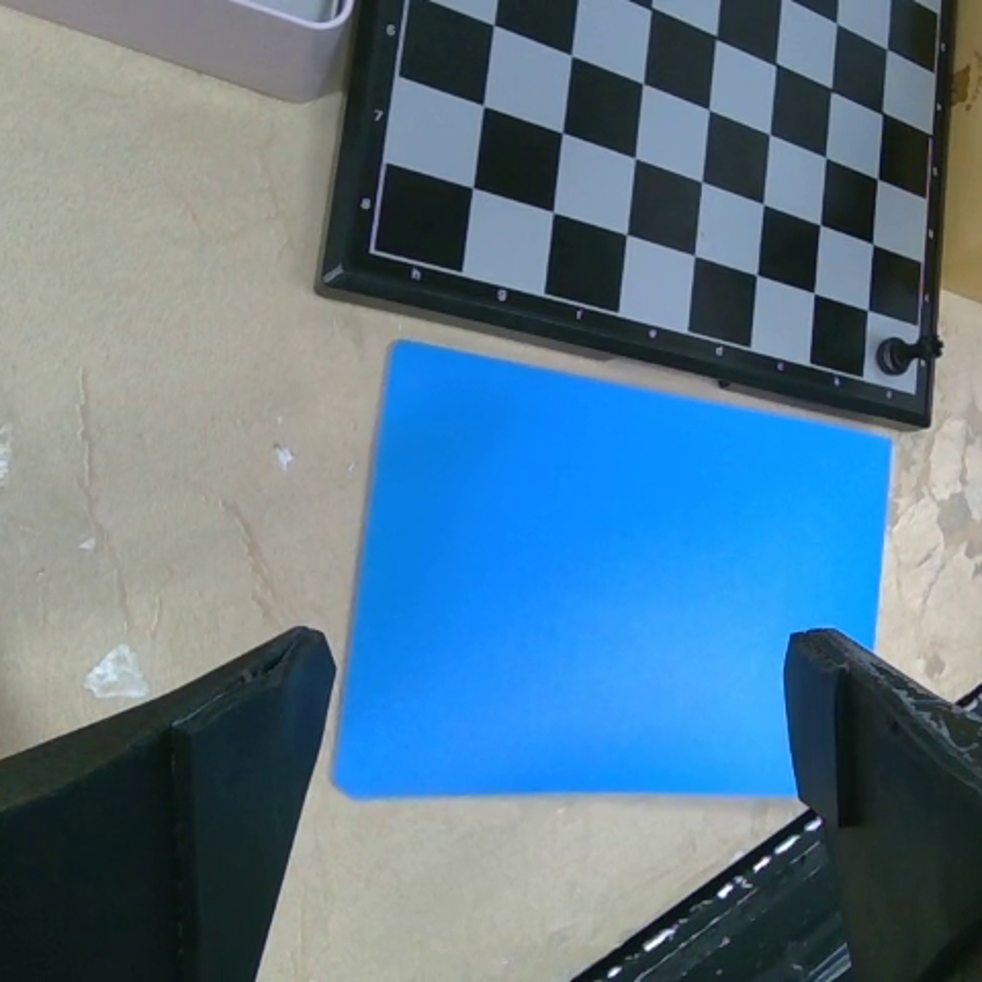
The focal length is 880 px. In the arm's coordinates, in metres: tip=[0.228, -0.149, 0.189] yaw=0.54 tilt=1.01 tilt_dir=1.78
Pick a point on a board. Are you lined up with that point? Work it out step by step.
Board: at (641, 168)
Where the gripper would land if lowered straight down: (357, 613)
Error right in the picture ≈ 0.099 m
Error up in the picture ≈ 0.174 m
Picture right, in the arm's axes = (cos(yaw), sin(yaw)) = (cos(0.54), sin(0.54)) = (0.858, 0.514)
Picture up, in the arm's axes = (-sin(yaw), cos(yaw)) = (-0.514, 0.858)
Move = error right · picture right + error up · picture up = 0.099 · (0.858, 0.514) + 0.174 · (-0.514, 0.858) = (-0.004, 0.200) m
Target = tip + move = (0.228, -0.149) + (-0.004, 0.200) = (0.224, 0.051) m
Length of the move = √((-0.004)² + 0.200²) = 0.200 m
Lined up (within 0.02 m)? 0.200 ≥ 0.02, so no
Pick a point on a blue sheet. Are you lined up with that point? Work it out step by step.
Blue sheet: at (622, 530)
Where the gripper would land if lowered straight down: (357, 613)
Error right in the picture ≈ 0.101 m
Error up in the picture ≈ 0.032 m
Picture right, in the arm's axes = (cos(yaw), sin(yaw)) = (cos(0.54), sin(0.54)) = (0.858, 0.514)
Picture up, in the arm's axes = (-sin(yaw), cos(yaw)) = (-0.514, 0.858)
Move = error right · picture right + error up · picture up = 0.101 · (0.858, 0.514) + 0.032 · (-0.514, 0.858) = (0.070, 0.079) m
Target = tip + move = (0.228, -0.149) + (0.070, 0.079) = (0.298, -0.070) m
Length of the move = √(0.070² + 0.079²) = 0.106 m
Lined up (within 0.02 m)? 0.106 ≥ 0.02, so no
